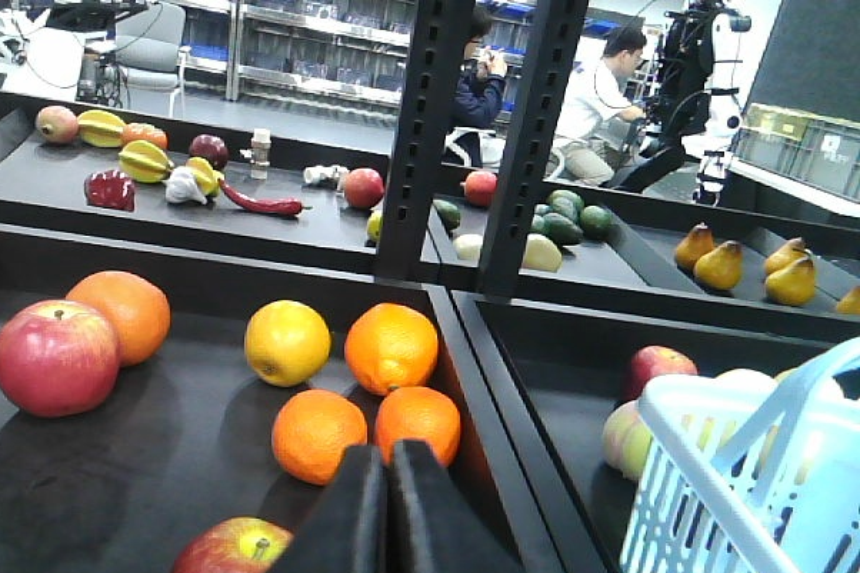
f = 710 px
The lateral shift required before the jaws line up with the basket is 18.7 cm right.
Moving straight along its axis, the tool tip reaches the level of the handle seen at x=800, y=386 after 20.4 cm.
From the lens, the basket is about 37.3 cm away.
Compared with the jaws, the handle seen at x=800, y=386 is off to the right.
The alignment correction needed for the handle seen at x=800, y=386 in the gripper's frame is 20.3 cm right and 8.9 cm down.
